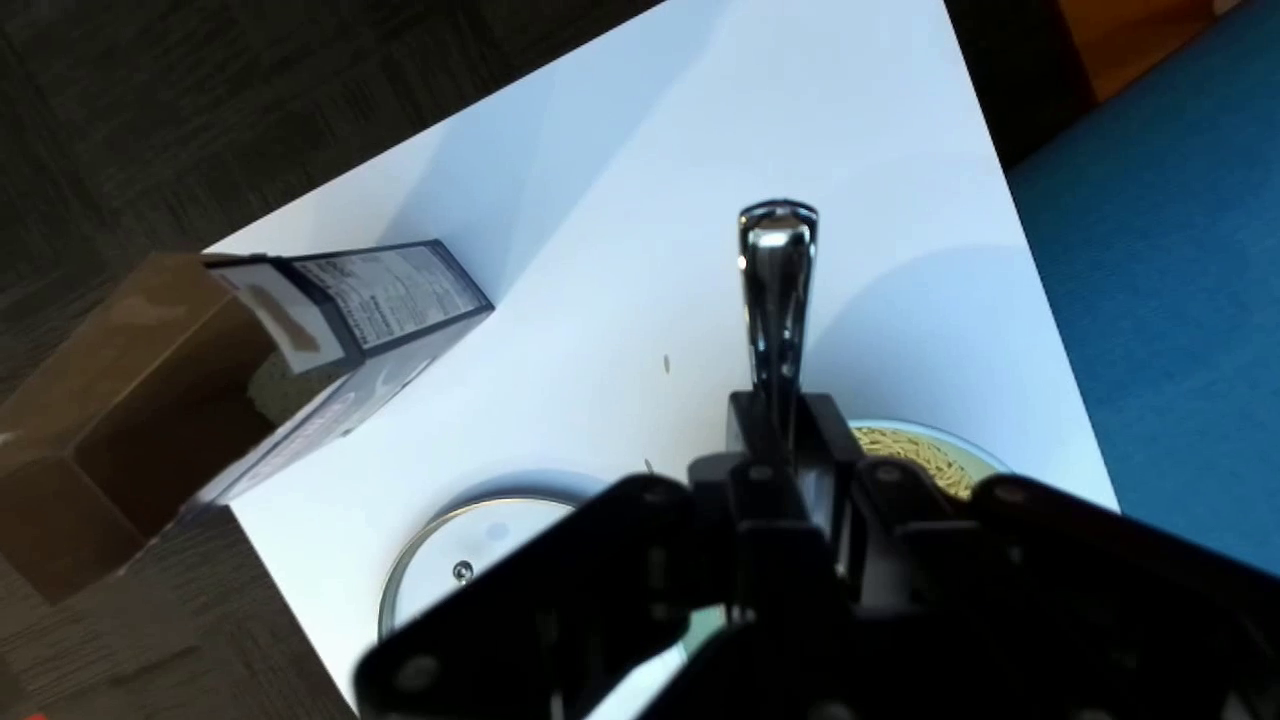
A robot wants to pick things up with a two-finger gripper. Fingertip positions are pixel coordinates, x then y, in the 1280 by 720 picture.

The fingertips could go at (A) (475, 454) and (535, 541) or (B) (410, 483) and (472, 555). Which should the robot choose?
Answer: B

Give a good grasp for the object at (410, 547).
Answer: [[421, 500], [455, 543]]

